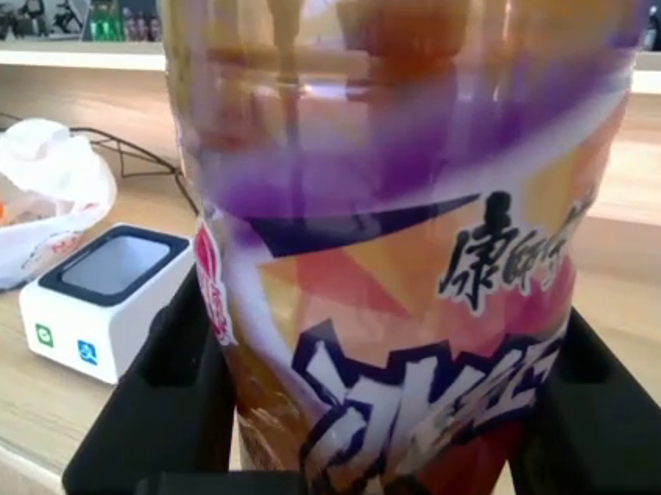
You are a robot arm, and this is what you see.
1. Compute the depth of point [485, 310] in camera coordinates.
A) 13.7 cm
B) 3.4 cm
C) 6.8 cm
C)
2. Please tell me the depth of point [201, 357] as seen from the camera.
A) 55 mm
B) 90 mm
B)
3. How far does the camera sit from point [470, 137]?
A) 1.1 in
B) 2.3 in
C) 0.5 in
B)
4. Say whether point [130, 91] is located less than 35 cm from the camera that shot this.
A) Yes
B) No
B)
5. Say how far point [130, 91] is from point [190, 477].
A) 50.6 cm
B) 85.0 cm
B)
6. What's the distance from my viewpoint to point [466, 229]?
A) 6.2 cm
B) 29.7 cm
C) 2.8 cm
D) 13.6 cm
A)
